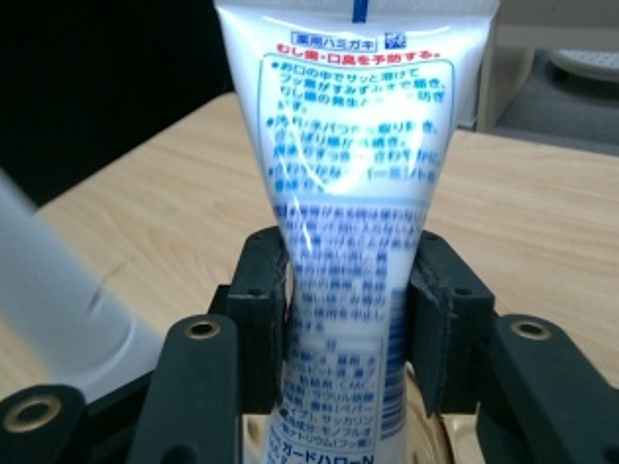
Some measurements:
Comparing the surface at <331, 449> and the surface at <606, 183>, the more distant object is the surface at <606, 183>.
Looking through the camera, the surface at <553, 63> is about 170.1 centimetres away.
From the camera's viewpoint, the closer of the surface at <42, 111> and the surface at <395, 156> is the surface at <395, 156>.
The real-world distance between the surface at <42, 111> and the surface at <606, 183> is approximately 72.8 centimetres.
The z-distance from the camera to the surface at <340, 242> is 8.4 centimetres.
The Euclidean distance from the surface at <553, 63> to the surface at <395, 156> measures 198.7 centimetres.
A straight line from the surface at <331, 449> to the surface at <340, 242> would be 4.0 centimetres long.
